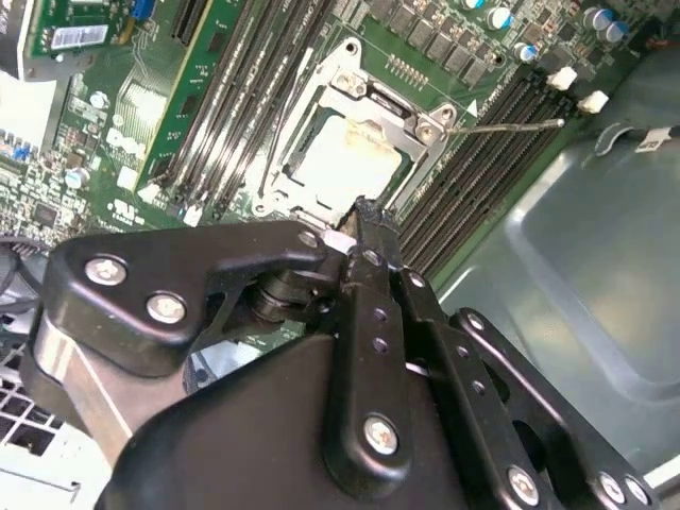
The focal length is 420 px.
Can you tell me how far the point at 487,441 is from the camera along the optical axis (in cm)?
7.0

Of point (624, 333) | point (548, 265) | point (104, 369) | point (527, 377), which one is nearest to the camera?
point (104, 369)

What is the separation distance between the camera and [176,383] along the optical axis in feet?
0.23

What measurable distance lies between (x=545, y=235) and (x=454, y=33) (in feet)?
0.34

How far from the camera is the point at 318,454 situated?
6.2 centimetres

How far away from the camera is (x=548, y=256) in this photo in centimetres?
19.7

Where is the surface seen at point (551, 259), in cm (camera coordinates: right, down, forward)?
(9.9, 0.3, 19.4)

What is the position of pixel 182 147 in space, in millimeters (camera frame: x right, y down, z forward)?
(-78, -53, 210)

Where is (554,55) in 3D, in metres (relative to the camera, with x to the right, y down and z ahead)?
(0.093, -0.085, 0.180)

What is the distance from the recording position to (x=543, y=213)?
216mm

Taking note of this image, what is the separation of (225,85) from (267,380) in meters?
0.17

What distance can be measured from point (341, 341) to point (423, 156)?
0.15m

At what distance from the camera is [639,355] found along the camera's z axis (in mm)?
139

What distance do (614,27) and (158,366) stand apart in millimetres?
221

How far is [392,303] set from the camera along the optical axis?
100 mm

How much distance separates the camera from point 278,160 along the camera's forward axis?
0.22 metres

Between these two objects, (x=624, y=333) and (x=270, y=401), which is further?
(x=624, y=333)

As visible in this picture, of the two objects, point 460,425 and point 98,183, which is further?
point 98,183

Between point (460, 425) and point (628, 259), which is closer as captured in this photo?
point (460, 425)

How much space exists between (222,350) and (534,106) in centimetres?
25.0

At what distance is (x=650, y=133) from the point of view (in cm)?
17.5

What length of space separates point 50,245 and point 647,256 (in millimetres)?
297

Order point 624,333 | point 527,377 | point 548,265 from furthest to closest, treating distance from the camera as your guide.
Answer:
point 548,265, point 624,333, point 527,377
